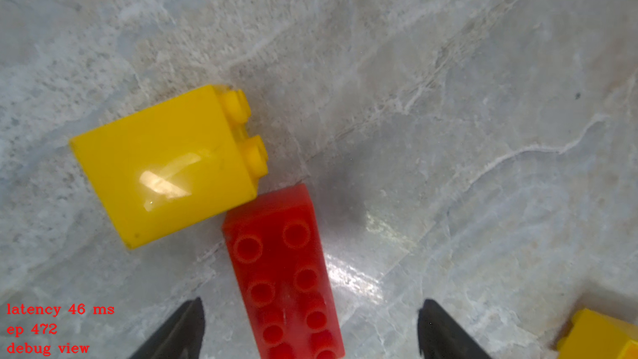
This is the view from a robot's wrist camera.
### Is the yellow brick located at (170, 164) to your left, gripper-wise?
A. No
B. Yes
B.

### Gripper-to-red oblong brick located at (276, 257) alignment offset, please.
11mm left, 13mm up.

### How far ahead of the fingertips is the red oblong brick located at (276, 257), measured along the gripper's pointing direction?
12mm.

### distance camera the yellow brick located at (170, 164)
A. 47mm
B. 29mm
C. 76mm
C.

